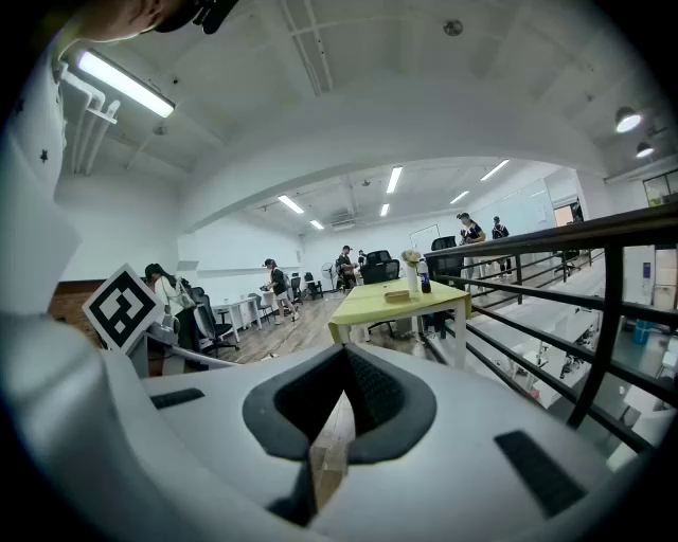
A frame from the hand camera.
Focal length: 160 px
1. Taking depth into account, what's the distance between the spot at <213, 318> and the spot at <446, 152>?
4.54 meters
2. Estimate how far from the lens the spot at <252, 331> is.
3.28 meters
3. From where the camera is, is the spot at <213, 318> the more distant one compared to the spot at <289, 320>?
no
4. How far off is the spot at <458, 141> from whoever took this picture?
1.41 meters
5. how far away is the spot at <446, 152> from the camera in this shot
1.51 meters
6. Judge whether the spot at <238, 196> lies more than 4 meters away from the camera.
no
